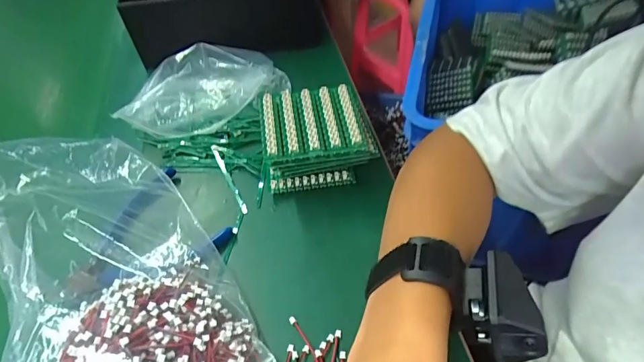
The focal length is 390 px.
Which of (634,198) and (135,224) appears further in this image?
(135,224)

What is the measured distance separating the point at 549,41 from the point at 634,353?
2.125 feet

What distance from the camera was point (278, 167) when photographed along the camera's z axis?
1.110 ft

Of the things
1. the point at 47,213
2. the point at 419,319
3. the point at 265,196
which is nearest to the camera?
the point at 419,319

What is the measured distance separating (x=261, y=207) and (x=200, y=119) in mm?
137

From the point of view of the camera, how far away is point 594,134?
0.25 m

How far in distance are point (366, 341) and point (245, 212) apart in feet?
0.61

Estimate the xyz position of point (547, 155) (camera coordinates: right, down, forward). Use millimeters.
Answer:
(161, -18, 276)

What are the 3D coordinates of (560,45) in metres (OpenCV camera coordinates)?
(0.455, -0.259, 0.739)

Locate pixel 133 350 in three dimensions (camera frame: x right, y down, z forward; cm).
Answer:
(-11.7, 10.5, 24.1)

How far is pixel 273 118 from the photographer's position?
35.0cm

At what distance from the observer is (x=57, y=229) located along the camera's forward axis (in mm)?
262

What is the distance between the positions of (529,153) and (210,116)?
1.024ft

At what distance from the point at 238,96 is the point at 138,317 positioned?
0.24 meters

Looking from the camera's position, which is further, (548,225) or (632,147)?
(548,225)

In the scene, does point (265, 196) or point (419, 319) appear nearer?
point (419, 319)

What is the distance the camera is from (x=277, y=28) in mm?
726

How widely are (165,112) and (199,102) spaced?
0.04 metres

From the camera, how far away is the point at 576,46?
2.398 ft

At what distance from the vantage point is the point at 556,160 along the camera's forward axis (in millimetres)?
272

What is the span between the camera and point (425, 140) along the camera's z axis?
14.05 inches

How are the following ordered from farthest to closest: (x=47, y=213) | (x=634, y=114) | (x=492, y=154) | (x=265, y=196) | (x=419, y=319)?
(x=265, y=196)
(x=492, y=154)
(x=47, y=213)
(x=634, y=114)
(x=419, y=319)

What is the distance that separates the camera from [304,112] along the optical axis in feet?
1.18
